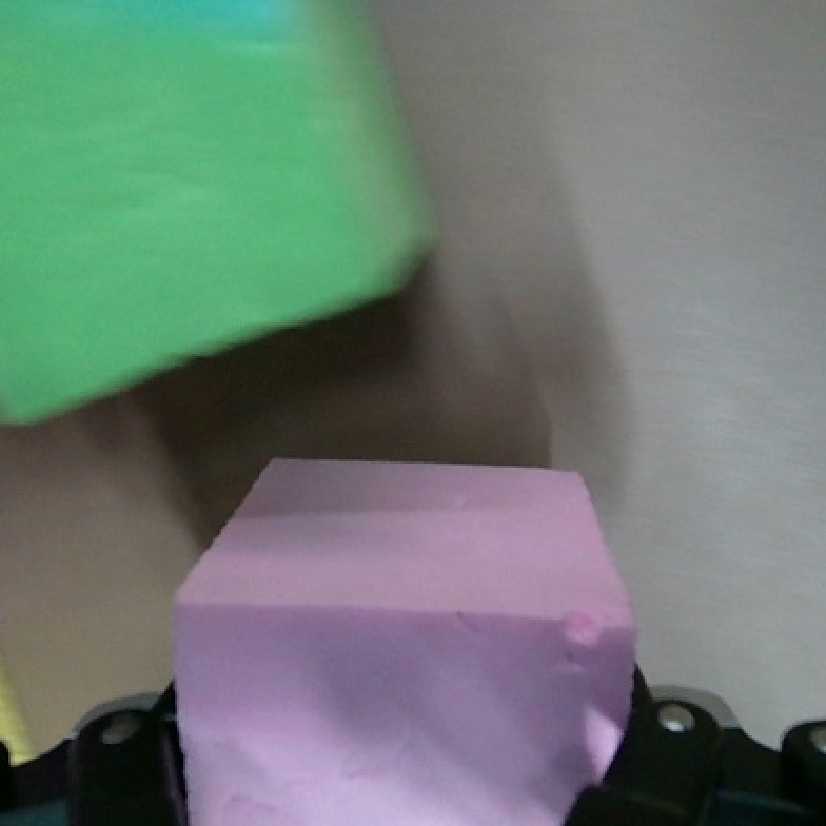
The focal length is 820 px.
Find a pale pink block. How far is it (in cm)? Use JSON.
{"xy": [409, 633], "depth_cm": 10.9}
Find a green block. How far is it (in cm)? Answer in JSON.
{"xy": [110, 102], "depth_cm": 10.2}
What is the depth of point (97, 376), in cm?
11.1
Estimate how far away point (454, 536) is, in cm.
13.2
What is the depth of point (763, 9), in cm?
15.2
